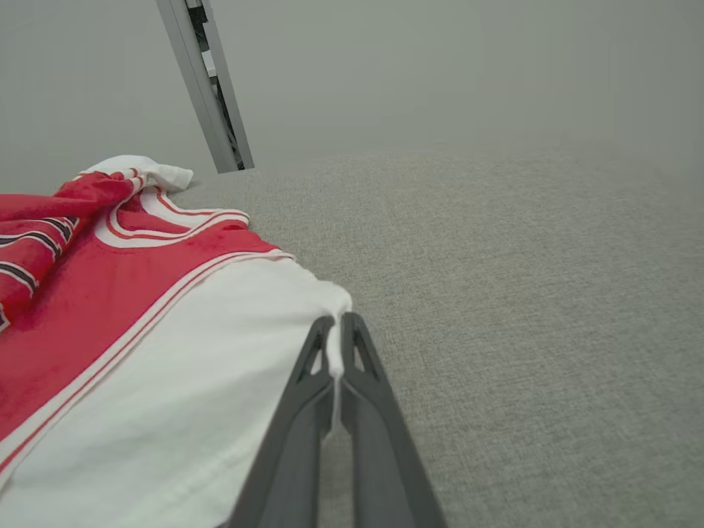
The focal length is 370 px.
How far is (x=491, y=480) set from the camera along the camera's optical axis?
4.92 inches

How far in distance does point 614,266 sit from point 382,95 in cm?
47.0

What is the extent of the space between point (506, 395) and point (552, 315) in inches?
2.05

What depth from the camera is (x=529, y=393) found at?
0.148 meters

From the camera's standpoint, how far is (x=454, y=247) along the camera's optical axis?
0.219m

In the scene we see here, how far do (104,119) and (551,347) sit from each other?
63.7 centimetres

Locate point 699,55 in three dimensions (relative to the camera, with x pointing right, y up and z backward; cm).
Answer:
(57.4, 34.6, -61.0)

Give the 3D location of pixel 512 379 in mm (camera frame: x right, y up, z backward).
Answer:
(65, -47, -153)

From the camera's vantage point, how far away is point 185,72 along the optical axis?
513mm

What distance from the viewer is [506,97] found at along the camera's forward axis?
0.610 metres

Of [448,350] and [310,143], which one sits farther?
[310,143]

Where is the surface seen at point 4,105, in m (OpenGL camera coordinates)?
(-0.502, 0.230, -0.489)

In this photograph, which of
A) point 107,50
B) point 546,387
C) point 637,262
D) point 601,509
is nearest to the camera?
point 601,509

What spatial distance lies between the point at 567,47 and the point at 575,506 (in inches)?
26.19

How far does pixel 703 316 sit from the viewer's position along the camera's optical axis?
0.173 metres

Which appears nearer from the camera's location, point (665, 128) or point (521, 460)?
point (521, 460)

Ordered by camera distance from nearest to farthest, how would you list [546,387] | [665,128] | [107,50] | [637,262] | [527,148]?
[546,387]
[637,262]
[527,148]
[107,50]
[665,128]

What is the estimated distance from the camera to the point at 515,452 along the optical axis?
13.1cm

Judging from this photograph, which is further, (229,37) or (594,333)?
(229,37)

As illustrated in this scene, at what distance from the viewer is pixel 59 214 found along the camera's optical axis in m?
0.228

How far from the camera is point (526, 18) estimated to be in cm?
54.0

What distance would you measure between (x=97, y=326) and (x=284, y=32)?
1.613ft

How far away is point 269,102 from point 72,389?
0.521 meters
